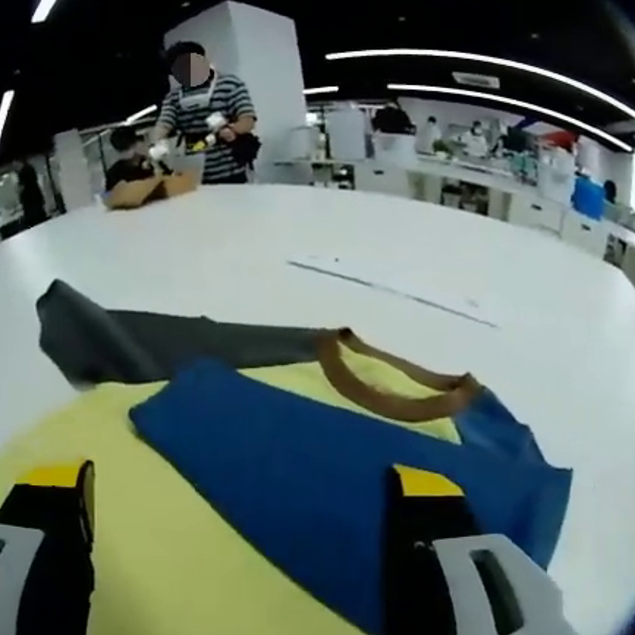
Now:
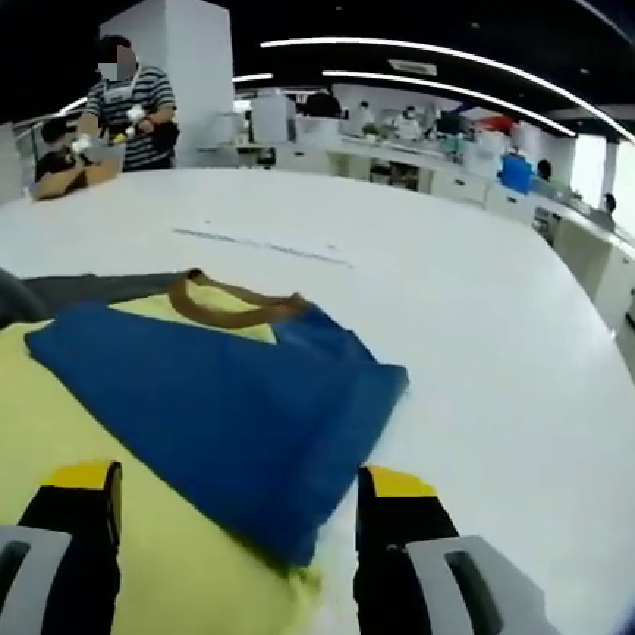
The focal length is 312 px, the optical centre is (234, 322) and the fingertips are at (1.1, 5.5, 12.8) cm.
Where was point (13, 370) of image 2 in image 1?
[112, 447]
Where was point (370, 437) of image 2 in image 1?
[546, 555]
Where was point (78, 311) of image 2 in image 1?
[202, 376]
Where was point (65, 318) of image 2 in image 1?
[183, 384]
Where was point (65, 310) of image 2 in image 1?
[182, 371]
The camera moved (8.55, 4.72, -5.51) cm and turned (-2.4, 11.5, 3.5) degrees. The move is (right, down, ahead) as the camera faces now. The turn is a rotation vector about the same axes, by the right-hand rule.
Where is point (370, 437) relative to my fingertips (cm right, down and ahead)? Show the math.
Same point in image 1: (546, 555)
Lens distortion: too large to triangulate
Depth: about 15.3 cm
Right of the camera: about 7.6 cm
Down from the camera: about 6.4 cm
From the fingertips = (right, down, depth) - fingertips = (7.6, 6.4, 15.3) - (1.1, 5.5, 12.8) = (6.5, 0.9, 2.5) cm
If I closed now, would that point be between the fingertips? no
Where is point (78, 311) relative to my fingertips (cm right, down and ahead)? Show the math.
Same point in image 1: (202, 376)
Lens distortion: too large to triangulate
Depth: about 26.8 cm
Right of the camera: about -14.7 cm
Down from the camera: about -1.0 cm
From the fingertips = (right, down, depth) - fingertips = (-14.7, -1.0, 26.8) - (1.1, 5.5, 12.8) = (-15.8, -6.5, 14.0) cm
If I closed now, would that point be between the fingertips? no
